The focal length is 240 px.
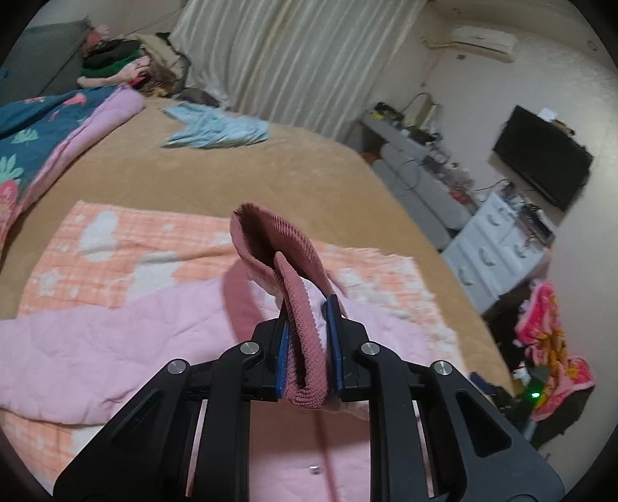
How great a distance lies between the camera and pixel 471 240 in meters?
1.288

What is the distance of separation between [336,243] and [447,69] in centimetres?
269.0

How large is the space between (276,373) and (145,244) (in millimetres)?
446

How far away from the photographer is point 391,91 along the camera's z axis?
231.3 cm

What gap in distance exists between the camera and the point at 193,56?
1.518 m

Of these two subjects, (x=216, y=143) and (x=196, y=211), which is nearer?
(x=196, y=211)

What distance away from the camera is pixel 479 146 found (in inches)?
59.94

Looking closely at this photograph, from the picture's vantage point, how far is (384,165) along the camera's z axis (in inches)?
81.24

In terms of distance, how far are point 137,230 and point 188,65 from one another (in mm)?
2127

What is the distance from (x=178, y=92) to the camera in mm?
1592

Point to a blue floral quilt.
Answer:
(35, 135)

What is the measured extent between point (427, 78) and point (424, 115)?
1.651 feet

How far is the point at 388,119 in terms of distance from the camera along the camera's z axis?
2.360 meters

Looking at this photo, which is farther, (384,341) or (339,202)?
(339,202)

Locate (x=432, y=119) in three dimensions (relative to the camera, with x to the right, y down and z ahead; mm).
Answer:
(1318, -1348, 2026)

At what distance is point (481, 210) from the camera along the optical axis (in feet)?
4.075

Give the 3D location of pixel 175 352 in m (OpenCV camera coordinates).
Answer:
(-0.182, 0.147, 0.266)
